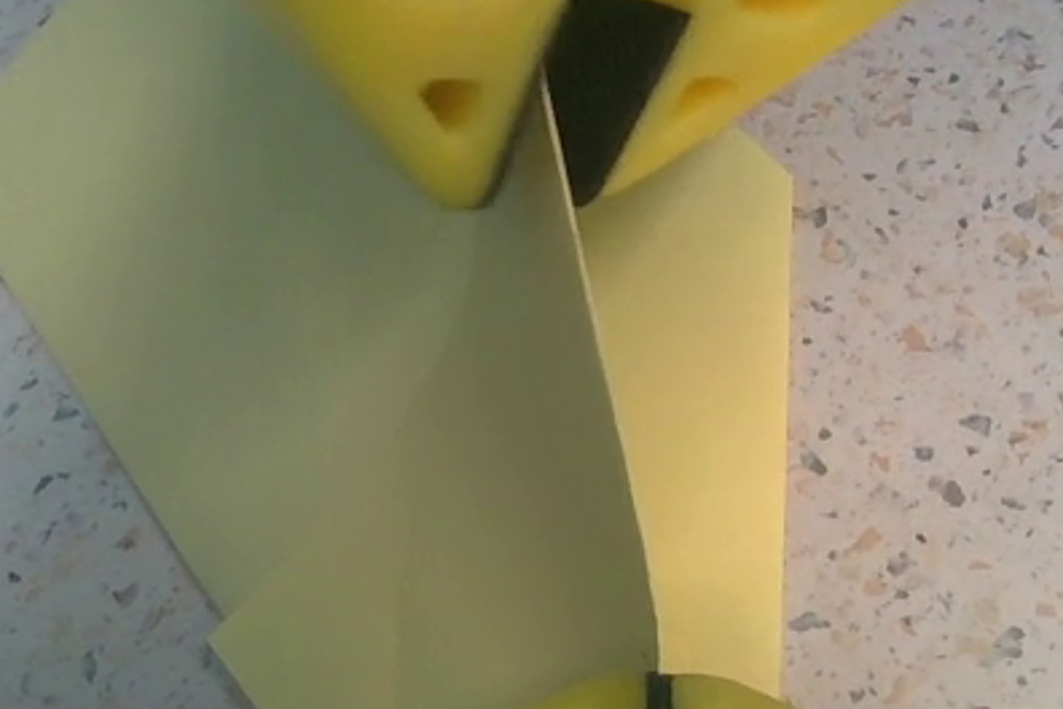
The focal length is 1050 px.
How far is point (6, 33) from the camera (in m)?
0.180
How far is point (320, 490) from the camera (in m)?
0.131
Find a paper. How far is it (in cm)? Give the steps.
Position in the image: (352, 390)
Endpoints: (141, 486), (742, 137)
Size in pixels = √((742 - 141)² + (486 - 137)²) = 695 px
Real size ≈ 9.6 cm
Distance = focal length × real size / size in pixels = 1050 × 9.6 / 695 = 14.5 cm
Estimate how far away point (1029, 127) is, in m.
0.149
